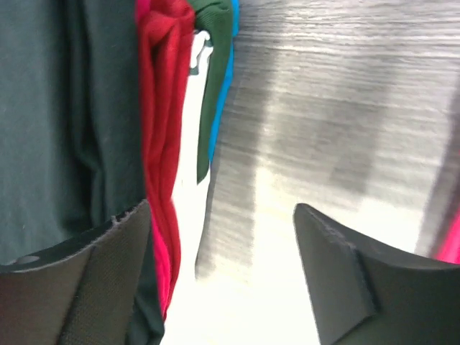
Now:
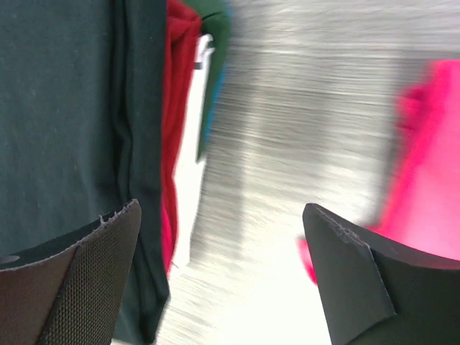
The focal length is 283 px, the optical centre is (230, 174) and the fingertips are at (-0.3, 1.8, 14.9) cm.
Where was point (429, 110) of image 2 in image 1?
out of view
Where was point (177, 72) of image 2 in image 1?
[162, 81]
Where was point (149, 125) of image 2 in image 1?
[121, 152]
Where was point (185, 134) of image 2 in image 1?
[181, 150]
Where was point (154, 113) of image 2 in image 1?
[126, 138]
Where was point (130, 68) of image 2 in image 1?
[92, 85]
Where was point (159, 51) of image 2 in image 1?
[127, 61]
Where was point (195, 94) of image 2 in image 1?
[191, 104]
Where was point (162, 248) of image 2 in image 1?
[158, 278]
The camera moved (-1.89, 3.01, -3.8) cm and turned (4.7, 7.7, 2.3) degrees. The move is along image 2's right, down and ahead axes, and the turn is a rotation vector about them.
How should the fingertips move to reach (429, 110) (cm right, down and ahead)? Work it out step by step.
Match in image 1: out of view, so can't triangulate
Depth by eye: about 16.2 cm
Right of the camera = (x - centre x) * depth / focal length = (429 - 230) * 16.2 / 283 = 11.4 cm
Down from the camera = (y - centre y) * depth / focal length = (110 - 174) * 16.2 / 283 = -3.7 cm
From the fingertips = (right, down, depth) - fingertips = (11.4, -3.7, 16.2) - (-0.3, 1.8, 14.9) = (11.7, -5.5, 1.3) cm
Would the fingertips close on that exact spot? no
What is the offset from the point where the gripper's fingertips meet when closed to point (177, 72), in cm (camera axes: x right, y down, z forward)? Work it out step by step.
Match in image 1: (162, 81)
Lens distortion: small
With the camera's turn undone = (162, 81) rotated by (-4.7, -7.7, -2.3) degrees = (119, 106)
Disparity in x = 119 - 177 = -58 px
Pixels from centre = 119 - 230 = -111 px
Depth = (focal length * move right - pixels from centre * move ahead) / disparity = (283 * (-1.89) - (-111) * (-3.8)) / (-58) = (-534.87 - 421.8) / (-58) = -956.67 / (-58) = 16.5 cm
Right of the camera = (x - centre x) * depth / focal length = (177 - 230) * 16.5 / 283 = -3.1 cm
Down from the camera = (y - centre y) * depth / focal length = (72 - 174) * 16.5 / 283 = -5.9 cm
From the fingertips = (right, down, depth) - fingertips = (-3.1, -5.9, 16.5) - (-0.3, 1.8, 14.9) = (-2.8, -7.7, 1.6) cm
Would the fingertips close on that exact spot? no
